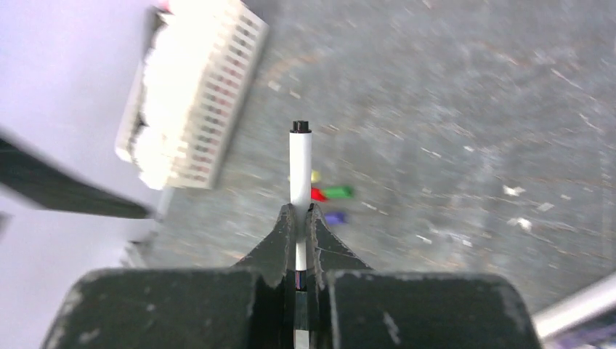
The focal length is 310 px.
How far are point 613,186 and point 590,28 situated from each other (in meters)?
0.112

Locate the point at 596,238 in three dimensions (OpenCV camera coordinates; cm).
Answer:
(18.6, 4.0, 19.9)

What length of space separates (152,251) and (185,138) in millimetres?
279

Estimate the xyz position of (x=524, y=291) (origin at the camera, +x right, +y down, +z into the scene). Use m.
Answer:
(0.153, 0.081, 0.218)

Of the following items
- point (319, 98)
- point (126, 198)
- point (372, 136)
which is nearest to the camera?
point (126, 198)

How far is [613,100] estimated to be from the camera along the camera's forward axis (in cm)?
20.6

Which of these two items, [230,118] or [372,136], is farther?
[230,118]

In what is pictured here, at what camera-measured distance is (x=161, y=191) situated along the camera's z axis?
605mm

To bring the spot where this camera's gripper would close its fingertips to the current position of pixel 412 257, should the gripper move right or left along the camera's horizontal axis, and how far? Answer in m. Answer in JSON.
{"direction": "right", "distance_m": 0.094}

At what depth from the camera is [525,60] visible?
24.2 cm

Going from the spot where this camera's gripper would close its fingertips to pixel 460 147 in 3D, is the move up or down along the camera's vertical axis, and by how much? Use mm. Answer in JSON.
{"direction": "up", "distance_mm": 40}

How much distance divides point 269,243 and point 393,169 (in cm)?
22.5

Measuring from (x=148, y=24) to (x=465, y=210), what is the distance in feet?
1.877

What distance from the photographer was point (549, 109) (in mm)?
227

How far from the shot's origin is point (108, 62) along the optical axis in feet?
1.705

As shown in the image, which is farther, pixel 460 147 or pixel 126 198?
pixel 460 147

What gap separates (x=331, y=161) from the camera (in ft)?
1.145

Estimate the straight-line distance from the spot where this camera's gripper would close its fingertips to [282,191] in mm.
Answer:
243

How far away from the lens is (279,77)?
43.3cm

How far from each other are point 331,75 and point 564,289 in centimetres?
29.0

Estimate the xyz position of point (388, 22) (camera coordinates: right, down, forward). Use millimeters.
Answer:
(87, -162, 330)

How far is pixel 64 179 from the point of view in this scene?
17.3 cm

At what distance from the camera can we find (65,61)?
0.481m

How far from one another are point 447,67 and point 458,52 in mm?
16

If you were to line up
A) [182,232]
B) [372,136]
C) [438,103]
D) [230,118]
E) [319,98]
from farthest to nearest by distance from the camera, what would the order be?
[182,232] > [230,118] > [319,98] > [372,136] > [438,103]

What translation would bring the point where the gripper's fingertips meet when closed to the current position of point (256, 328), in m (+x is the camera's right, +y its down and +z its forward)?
(-0.005, 0.003, -0.110)

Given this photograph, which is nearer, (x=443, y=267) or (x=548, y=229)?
(x=548, y=229)
